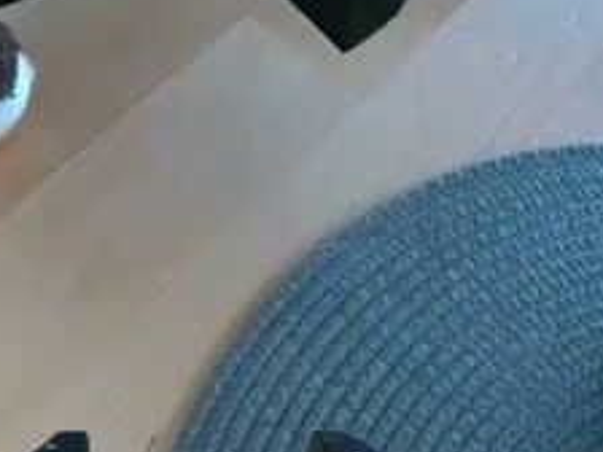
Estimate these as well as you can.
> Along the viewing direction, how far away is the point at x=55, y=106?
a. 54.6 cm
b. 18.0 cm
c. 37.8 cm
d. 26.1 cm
d
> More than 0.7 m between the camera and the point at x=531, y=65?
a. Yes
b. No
b
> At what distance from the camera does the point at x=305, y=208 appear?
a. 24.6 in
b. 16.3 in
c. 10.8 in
c
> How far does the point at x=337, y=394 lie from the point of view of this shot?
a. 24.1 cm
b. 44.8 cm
a
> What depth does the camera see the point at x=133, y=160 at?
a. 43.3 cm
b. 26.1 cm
b
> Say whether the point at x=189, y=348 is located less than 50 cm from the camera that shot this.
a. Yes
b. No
a
